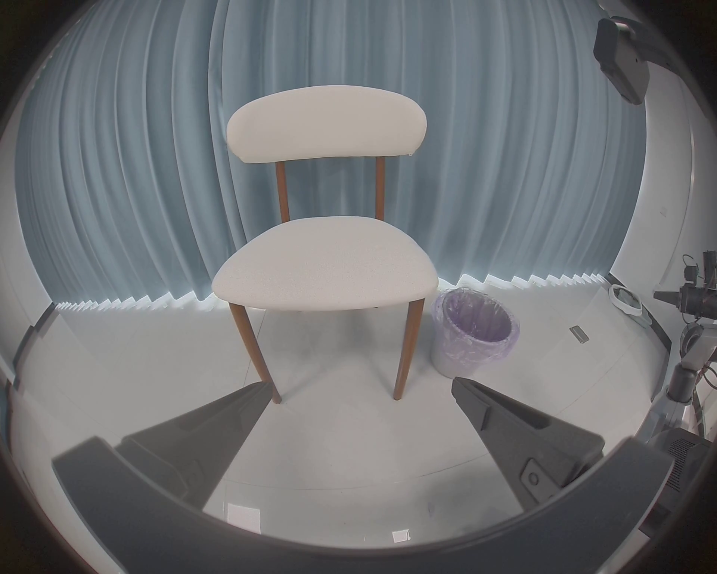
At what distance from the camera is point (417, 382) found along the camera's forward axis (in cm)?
62.8

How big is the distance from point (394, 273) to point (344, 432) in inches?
19.75

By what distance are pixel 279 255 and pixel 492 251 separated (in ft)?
3.434

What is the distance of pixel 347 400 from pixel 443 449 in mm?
337

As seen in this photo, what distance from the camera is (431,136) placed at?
58.6cm

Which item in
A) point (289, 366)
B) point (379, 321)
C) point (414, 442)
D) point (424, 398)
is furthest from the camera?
point (379, 321)

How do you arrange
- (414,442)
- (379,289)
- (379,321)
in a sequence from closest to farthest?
(379,289)
(414,442)
(379,321)

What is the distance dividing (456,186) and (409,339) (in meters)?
0.734

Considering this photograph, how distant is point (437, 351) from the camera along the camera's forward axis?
58.4cm

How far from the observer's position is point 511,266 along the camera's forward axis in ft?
3.225

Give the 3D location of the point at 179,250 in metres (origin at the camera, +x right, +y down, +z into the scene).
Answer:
(-0.834, -0.176, 0.708)

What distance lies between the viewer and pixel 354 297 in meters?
0.283

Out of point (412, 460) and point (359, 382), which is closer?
point (412, 460)

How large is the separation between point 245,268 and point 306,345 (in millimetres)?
525

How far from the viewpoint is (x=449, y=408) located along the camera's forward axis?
53.8 cm

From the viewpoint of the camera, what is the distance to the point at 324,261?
1.145ft

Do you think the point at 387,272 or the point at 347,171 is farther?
the point at 347,171

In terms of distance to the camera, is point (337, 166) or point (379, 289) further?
point (337, 166)

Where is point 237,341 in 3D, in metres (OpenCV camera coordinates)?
(-0.533, 0.238, 0.771)

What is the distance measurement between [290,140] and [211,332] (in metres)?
0.890

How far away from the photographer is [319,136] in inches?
16.40

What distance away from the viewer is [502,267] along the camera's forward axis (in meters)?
1.014

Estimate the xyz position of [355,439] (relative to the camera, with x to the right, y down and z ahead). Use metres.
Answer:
(-0.004, 0.445, 0.483)
